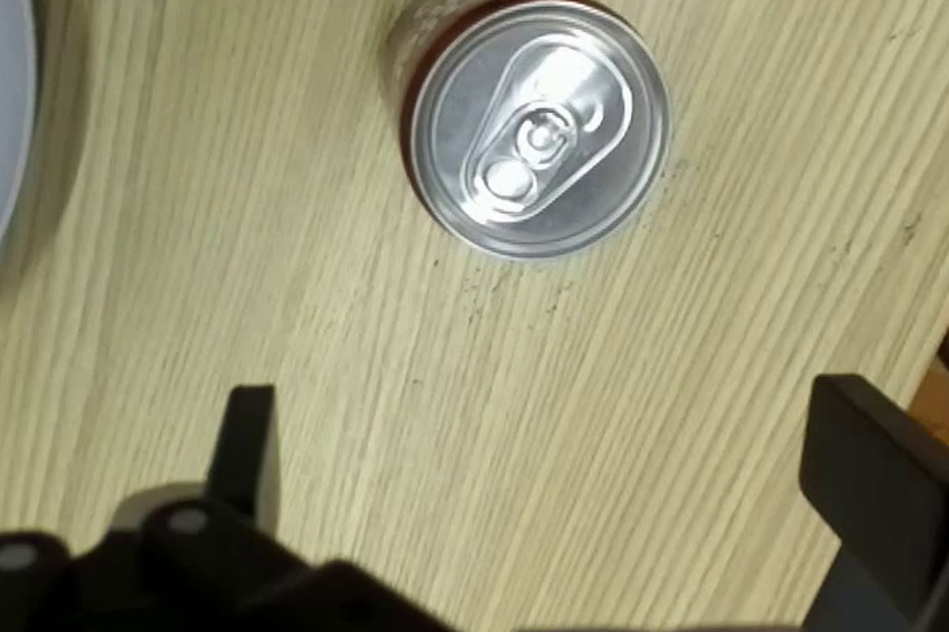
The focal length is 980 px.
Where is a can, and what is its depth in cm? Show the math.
Location: (525, 82)
Endpoints: (401, 142), (662, 80)
Span in the image = √((662 − 401)² + (142 − 80)²) = 268 px
True span ≈ 5.5 cm
Distance from the camera = focal length × true span / span in the image = 980 × 5.5 / 268 = 20.1 cm
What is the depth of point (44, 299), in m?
0.320
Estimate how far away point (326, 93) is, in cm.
30.0
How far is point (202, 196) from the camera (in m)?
0.310
